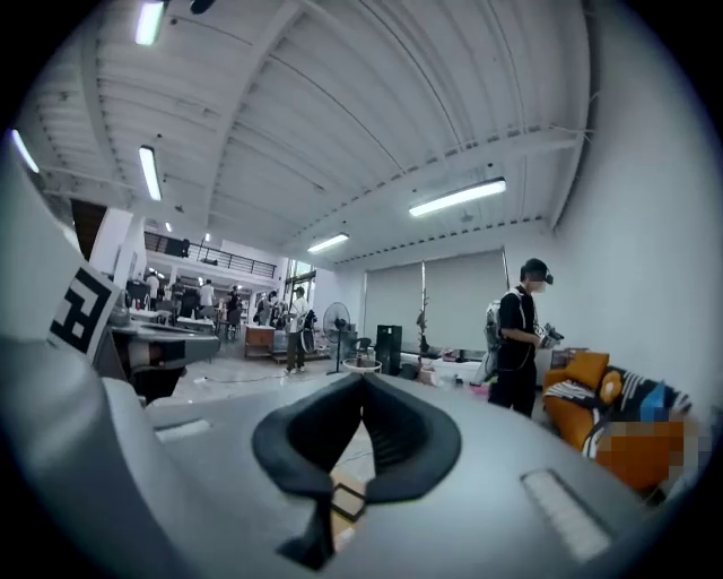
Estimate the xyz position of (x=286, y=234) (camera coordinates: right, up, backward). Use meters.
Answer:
(-1.735, 1.327, -3.639)

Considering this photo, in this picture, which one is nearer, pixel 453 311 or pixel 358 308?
pixel 453 311

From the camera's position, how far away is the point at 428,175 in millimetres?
1749

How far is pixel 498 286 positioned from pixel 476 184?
2.294m

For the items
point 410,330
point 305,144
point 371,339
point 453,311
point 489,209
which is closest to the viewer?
point 305,144

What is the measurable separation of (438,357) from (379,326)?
4.817 feet

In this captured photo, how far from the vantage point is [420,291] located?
13.061ft

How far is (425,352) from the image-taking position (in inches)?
106.76

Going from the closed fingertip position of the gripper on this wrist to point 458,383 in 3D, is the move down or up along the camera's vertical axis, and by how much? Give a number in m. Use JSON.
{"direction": "down", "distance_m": 1.620}

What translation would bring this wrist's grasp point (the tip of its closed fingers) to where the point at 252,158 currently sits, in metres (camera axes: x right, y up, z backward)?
(-1.299, 1.647, -1.427)

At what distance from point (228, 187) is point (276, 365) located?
11.325ft

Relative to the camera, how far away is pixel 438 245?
364.9 centimetres

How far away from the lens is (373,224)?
10.484 feet

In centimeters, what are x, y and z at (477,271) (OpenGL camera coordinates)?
(239.9, 43.1, -318.4)

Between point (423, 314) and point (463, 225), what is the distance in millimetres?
1950

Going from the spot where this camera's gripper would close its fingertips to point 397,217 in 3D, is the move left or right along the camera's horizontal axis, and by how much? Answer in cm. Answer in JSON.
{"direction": "right", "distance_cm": 63.8}

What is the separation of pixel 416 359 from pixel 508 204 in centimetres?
353.2

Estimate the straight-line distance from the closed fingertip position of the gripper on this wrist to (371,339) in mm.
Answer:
4725

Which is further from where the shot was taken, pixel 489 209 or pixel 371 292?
pixel 371 292

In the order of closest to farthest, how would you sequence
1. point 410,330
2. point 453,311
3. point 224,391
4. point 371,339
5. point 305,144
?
point 305,144 < point 224,391 < point 453,311 < point 410,330 < point 371,339

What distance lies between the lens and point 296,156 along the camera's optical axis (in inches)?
64.79

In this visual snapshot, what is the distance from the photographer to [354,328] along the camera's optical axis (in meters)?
4.961

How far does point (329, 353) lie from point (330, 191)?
409.3 cm

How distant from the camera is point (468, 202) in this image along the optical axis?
230.8 cm

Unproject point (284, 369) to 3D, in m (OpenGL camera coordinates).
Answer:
(-1.630, -1.600, -3.242)

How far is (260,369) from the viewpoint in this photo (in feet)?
9.733
